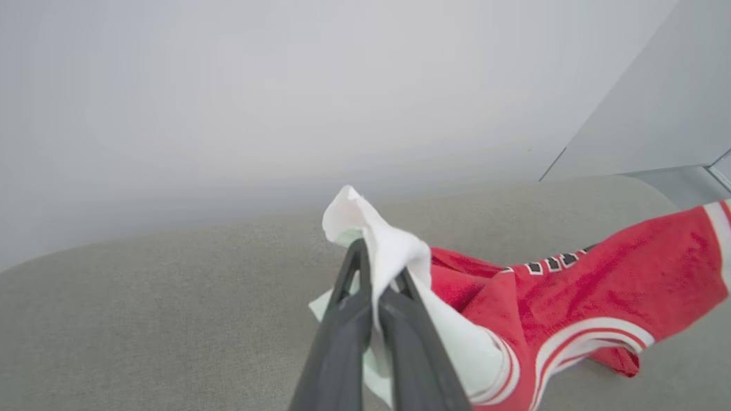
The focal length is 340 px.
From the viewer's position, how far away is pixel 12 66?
0.343m

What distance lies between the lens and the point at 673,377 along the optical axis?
0.404m

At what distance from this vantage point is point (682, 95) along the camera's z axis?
67.3 cm

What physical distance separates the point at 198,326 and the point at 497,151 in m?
0.578

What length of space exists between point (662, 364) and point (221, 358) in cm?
52.4

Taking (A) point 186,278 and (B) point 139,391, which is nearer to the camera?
(B) point 139,391

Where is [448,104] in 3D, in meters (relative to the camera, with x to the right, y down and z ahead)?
(0.131, -0.159, 0.535)

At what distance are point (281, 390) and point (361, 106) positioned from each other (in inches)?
14.51

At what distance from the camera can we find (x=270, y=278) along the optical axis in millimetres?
419

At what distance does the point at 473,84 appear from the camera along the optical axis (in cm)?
51.4

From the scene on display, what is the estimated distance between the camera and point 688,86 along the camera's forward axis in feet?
2.143

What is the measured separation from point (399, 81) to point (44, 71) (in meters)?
0.406

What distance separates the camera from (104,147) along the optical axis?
1.473ft

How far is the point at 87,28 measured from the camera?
1.092 feet

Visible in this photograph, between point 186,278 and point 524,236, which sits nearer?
point 186,278

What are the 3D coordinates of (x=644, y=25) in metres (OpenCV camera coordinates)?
(0.427, -0.276, 0.491)

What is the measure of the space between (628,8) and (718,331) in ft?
1.572

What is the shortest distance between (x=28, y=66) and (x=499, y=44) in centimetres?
55.6

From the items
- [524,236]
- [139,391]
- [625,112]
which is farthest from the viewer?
[625,112]

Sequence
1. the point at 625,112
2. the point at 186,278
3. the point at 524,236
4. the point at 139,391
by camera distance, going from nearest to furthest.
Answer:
the point at 139,391 < the point at 186,278 < the point at 524,236 < the point at 625,112

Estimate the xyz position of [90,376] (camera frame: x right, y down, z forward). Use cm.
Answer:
(-27.1, 16.9, 33.9)

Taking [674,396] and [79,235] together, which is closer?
[674,396]

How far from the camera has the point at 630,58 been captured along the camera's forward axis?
1.799 ft
